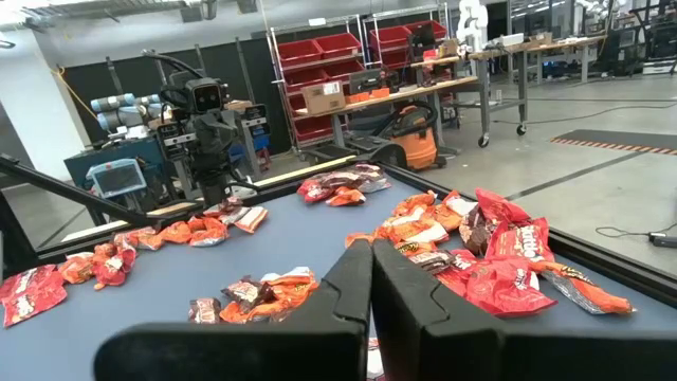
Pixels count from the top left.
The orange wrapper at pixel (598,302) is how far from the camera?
Close to 28.8 centimeters.
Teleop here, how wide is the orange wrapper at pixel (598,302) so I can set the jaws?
Best guess: 2.5 centimeters.
